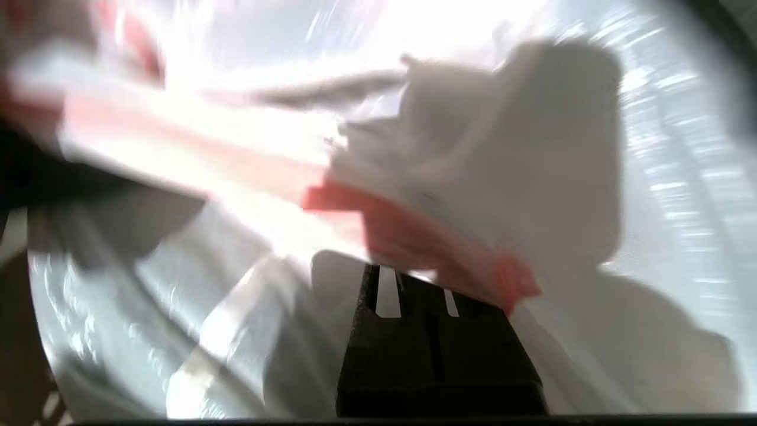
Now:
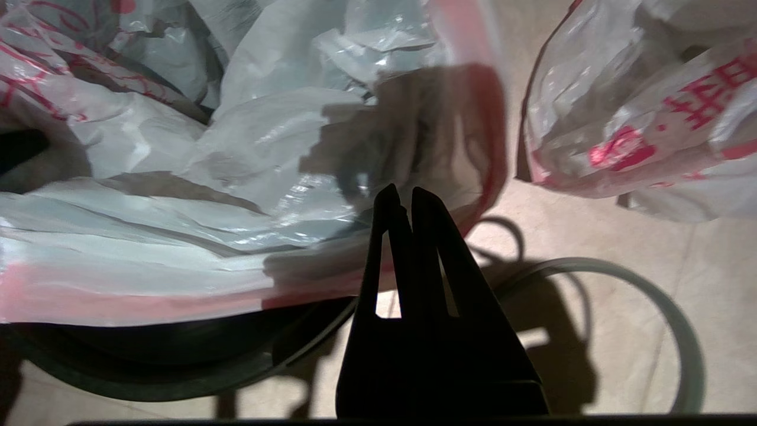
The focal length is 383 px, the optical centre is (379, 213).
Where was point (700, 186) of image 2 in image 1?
out of view
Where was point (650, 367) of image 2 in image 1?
out of view
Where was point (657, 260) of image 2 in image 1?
out of view
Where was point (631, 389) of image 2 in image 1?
out of view
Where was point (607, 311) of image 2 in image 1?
out of view
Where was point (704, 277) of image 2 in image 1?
out of view
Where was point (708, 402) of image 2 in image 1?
out of view
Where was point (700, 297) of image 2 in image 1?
out of view
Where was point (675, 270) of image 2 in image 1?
out of view
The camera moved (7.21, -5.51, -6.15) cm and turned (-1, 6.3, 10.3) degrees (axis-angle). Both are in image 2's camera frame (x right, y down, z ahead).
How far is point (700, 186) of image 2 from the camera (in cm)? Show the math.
In image 1: out of view, so can't triangulate
Depth by eye ≈ 28.6 cm
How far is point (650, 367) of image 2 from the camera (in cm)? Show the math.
In image 1: out of view, so can't triangulate
Depth by eye ≈ 42.3 cm
